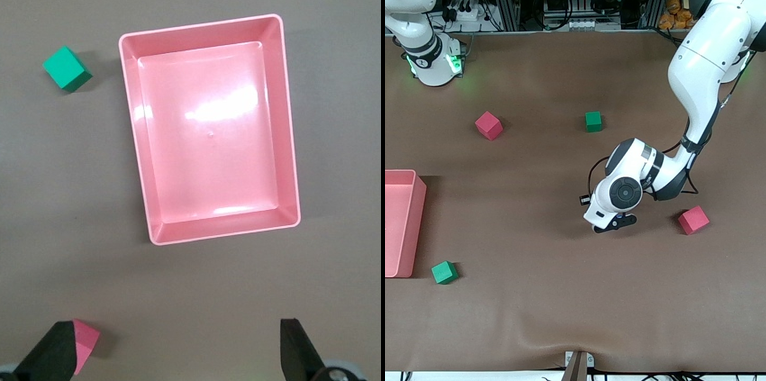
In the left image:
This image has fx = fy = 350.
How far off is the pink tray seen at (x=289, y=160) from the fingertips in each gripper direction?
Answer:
Right by 15.5 centimeters, then up by 7.3 centimeters, then forward by 40.0 centimeters.
